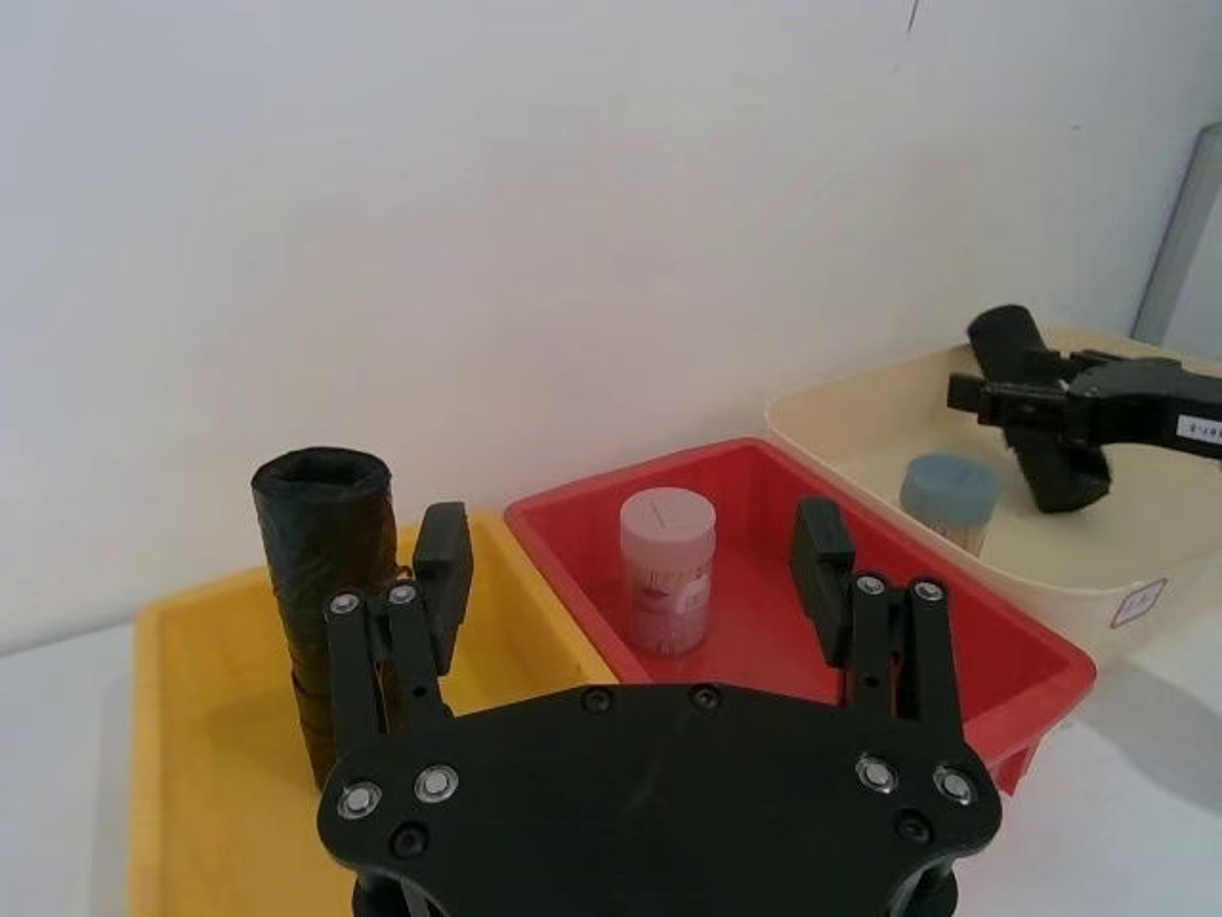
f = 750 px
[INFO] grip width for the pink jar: 4.5 centimeters
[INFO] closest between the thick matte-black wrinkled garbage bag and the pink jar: The thick matte-black wrinkled garbage bag
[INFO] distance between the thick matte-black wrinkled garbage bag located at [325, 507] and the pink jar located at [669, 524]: 18.8 centimeters
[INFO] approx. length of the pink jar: 9.4 centimeters
